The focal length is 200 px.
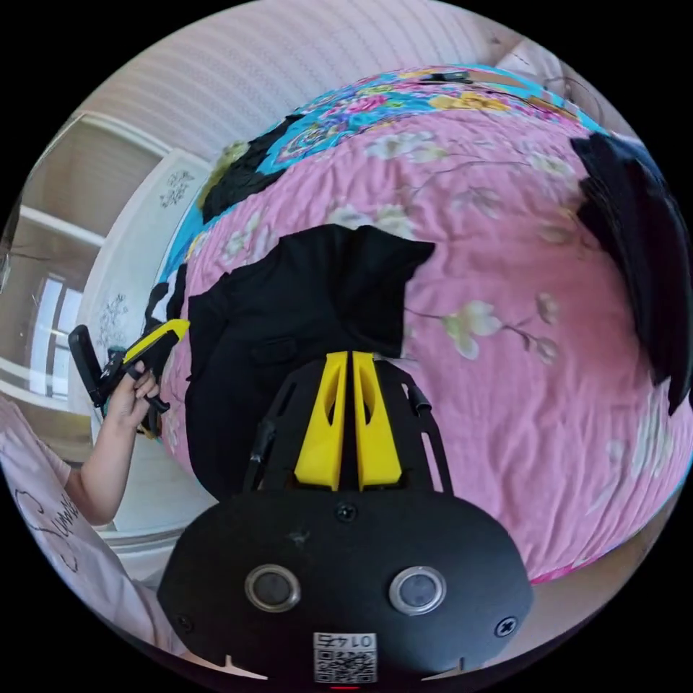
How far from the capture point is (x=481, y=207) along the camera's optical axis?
181mm

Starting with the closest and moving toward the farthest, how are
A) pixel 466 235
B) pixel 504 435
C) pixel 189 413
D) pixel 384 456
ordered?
pixel 384 456 < pixel 504 435 < pixel 466 235 < pixel 189 413

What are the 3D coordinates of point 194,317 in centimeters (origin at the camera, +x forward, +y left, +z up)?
(44.1, 38.7, 9.6)

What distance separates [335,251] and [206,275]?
17.90 inches

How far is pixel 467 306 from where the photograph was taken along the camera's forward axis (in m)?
0.179

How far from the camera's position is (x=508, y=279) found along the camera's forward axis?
0.531ft

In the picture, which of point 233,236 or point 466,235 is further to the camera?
point 233,236

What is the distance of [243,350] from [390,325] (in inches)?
9.91

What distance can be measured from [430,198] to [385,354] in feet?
0.733

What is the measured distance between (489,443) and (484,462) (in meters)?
0.019

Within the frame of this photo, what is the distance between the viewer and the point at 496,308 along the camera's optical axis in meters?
0.164

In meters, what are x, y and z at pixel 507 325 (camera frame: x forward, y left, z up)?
(0.156, -0.157, 0.028)

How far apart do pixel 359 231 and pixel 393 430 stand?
26.8 cm

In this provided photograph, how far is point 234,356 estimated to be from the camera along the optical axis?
33.8 cm

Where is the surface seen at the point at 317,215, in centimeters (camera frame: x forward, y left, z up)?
(31.0, 4.6, 24.5)

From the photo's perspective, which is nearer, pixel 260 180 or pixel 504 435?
pixel 504 435

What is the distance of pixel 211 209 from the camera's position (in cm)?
66.0

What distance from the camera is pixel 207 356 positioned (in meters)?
0.381

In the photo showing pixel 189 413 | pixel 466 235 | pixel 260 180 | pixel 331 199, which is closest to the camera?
pixel 466 235

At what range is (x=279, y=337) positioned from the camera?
0.969ft

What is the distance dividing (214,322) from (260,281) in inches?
6.02

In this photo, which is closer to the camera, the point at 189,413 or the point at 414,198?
the point at 414,198

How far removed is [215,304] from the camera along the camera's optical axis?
0.413 meters
